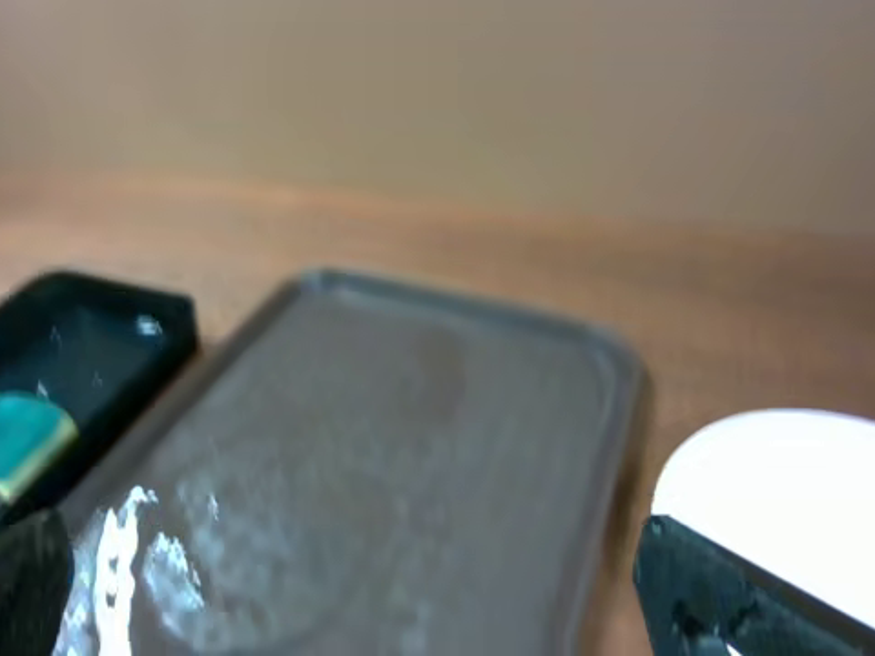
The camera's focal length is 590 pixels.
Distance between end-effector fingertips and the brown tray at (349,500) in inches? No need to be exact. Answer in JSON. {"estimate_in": 11}
